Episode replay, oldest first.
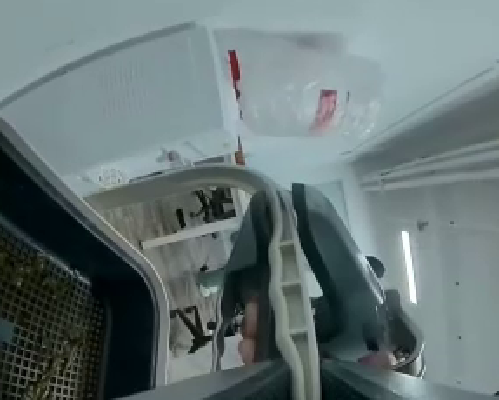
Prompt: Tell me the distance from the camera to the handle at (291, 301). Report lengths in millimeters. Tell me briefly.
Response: Depth: 104 mm.

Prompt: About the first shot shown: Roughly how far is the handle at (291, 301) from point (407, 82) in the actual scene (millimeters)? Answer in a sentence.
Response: That's roughly 1440 mm.

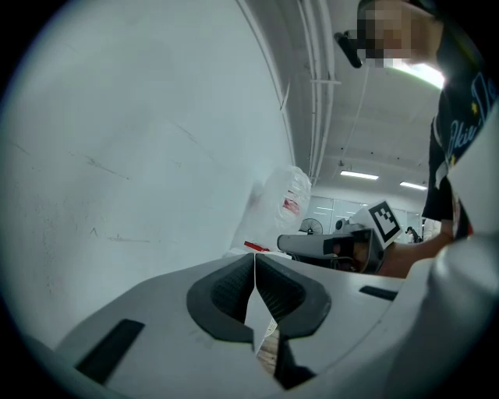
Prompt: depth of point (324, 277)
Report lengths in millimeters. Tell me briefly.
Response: 60 mm from the camera.

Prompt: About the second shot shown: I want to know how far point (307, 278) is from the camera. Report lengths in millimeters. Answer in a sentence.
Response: It's about 62 mm away.

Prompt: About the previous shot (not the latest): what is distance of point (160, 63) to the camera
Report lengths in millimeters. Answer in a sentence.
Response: It's roughly 616 mm from the lens.

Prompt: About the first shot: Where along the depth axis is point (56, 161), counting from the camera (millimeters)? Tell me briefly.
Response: 634 mm, roughly.

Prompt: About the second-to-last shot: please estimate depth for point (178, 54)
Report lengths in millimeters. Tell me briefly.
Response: Roughly 614 mm.

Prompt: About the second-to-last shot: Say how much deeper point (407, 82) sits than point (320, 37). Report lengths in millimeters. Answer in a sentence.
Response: That's about 398 mm.

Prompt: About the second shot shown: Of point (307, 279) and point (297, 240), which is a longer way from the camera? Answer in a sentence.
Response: Point (297, 240) is the farther one.

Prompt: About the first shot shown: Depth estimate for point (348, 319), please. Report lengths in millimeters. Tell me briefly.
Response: Approximately 133 mm.

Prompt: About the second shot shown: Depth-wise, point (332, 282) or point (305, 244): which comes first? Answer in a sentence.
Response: I'd say point (332, 282).

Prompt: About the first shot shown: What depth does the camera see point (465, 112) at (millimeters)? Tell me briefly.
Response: Depth: 1663 mm.

